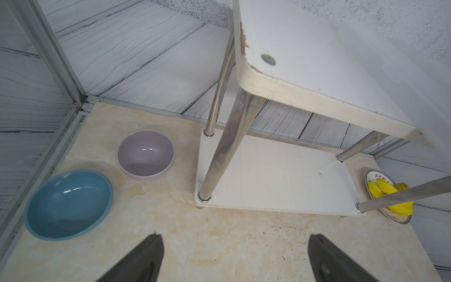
(1) Is the gripper more to the left than the blue bowl at column 68, row 207 is? (Y/N)
Solution: N
(2) Where does the smaller lilac bowl at column 144, row 154 sit, left or right, with respect to the gripper?
Solution: Left
